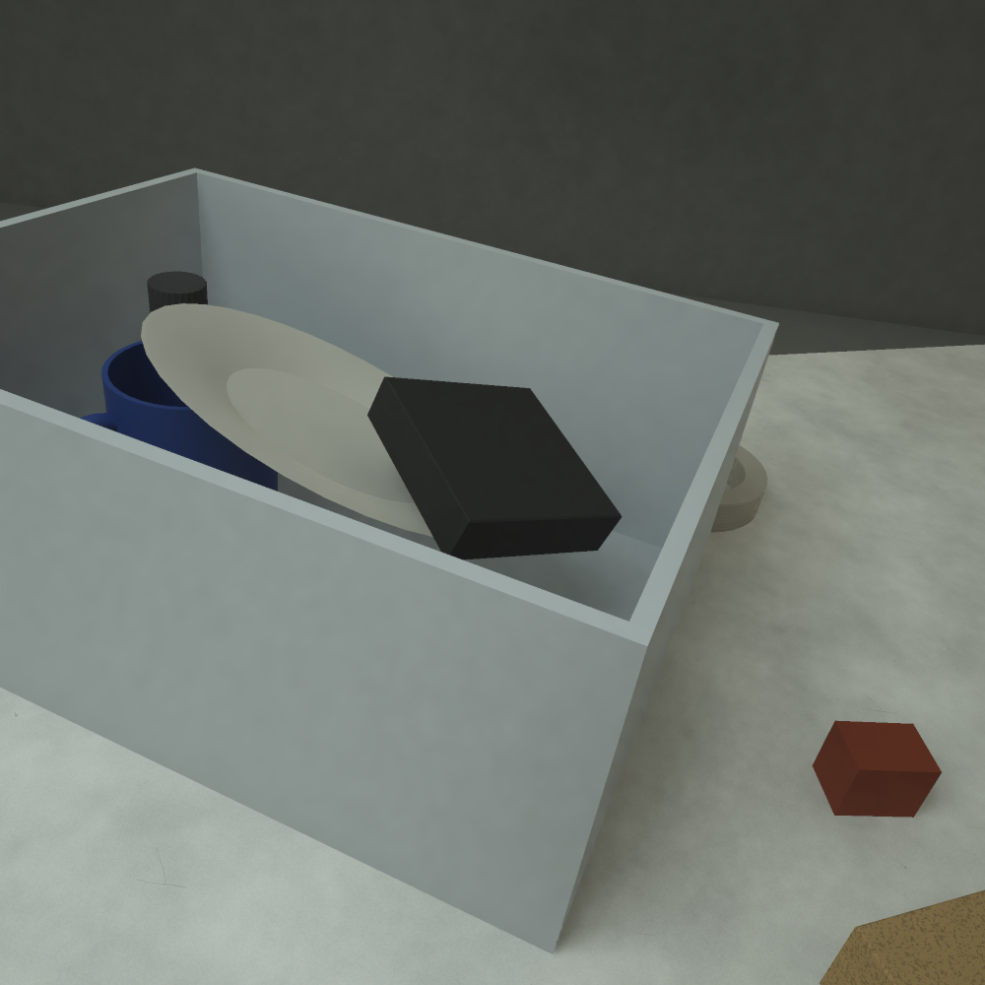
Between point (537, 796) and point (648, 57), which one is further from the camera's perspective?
point (648, 57)

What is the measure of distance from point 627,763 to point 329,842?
15.1 cm

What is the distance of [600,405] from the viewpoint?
55.8 centimetres

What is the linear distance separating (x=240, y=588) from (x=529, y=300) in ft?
0.960

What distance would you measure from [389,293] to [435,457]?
234 millimetres

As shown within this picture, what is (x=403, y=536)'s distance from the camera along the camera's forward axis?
1.856 feet

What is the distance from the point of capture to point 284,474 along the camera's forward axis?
355 millimetres

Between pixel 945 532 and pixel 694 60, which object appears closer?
pixel 945 532

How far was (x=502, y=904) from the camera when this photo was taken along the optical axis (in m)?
0.352

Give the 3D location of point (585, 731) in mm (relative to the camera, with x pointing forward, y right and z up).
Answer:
(287, 30, -78)

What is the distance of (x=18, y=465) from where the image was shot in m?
0.339

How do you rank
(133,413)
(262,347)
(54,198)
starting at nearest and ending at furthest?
(133,413) < (262,347) < (54,198)

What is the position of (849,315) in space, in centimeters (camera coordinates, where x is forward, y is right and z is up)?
(286.6, 116.0, 57.4)

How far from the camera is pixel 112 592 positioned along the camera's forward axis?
354 millimetres

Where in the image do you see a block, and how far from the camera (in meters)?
[875,769], 0.412 meters

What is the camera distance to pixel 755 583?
0.577 m

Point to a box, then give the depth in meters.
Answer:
(490,470), 0.392 meters

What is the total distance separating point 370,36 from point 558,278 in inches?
89.69

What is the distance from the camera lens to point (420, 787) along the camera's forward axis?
33.6 centimetres
